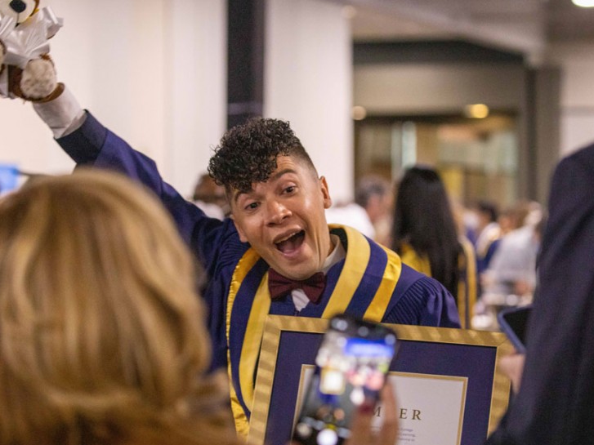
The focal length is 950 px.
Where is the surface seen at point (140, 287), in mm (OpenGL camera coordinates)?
(-176, -73, -1073)

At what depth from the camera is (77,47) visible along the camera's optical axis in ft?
24.0

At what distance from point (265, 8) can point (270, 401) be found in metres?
7.16

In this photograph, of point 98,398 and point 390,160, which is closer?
point 98,398

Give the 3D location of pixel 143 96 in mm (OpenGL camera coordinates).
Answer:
(-1337, 1095, -8302)

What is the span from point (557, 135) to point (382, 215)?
9509 millimetres

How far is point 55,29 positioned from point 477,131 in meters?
15.4

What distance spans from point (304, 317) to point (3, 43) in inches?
39.0

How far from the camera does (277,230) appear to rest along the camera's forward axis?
2371 millimetres

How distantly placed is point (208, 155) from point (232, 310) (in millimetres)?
6532

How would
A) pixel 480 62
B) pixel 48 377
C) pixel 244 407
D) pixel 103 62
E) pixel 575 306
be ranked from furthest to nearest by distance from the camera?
pixel 480 62
pixel 103 62
pixel 244 407
pixel 575 306
pixel 48 377

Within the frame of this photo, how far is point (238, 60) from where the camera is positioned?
8595 mm

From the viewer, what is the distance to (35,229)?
3.56 feet

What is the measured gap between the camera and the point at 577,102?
662 inches

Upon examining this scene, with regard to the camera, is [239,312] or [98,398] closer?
[98,398]

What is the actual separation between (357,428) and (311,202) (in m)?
1.12

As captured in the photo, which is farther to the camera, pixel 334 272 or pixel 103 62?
pixel 103 62

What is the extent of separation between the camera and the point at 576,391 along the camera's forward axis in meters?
1.35

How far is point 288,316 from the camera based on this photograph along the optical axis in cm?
218

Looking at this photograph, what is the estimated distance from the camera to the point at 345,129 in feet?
35.1

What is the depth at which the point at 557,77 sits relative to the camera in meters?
16.7

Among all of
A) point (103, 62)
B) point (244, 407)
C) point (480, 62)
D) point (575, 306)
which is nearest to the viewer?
point (575, 306)

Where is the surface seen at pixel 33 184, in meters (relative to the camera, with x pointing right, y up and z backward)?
(-0.32, 0.05, -1.15)
